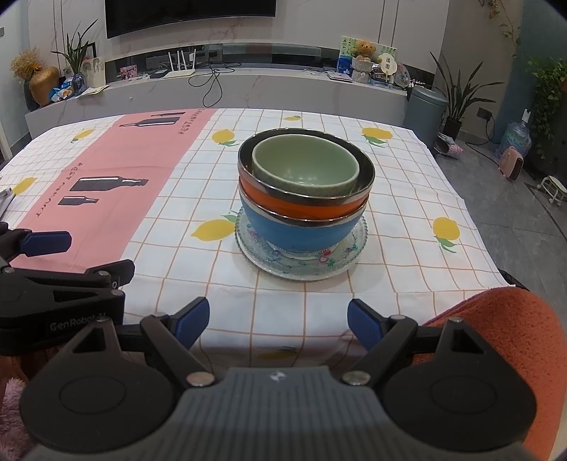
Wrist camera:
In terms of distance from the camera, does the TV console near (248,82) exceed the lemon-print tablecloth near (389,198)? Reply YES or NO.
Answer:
YES
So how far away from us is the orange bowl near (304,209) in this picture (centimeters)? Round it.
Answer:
21 cm
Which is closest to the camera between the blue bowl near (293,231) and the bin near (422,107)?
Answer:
the blue bowl
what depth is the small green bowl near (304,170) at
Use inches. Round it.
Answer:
10 in
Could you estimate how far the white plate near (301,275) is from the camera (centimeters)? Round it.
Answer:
26 cm
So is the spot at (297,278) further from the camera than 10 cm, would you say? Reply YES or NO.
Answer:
YES
